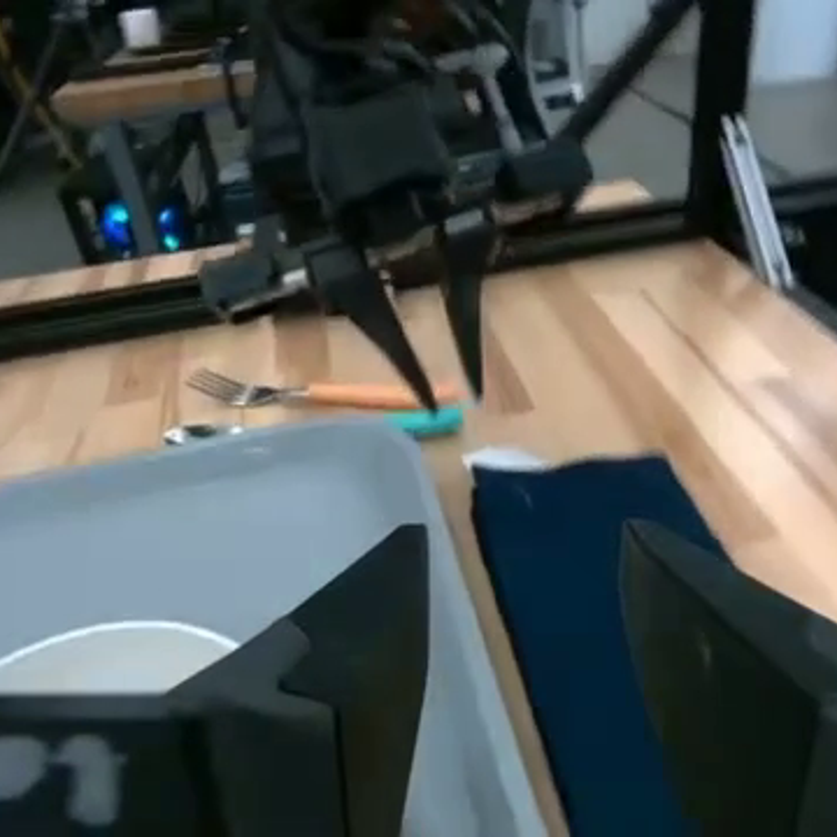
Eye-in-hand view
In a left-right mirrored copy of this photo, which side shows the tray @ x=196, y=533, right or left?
right
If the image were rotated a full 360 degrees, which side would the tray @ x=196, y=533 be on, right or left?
left
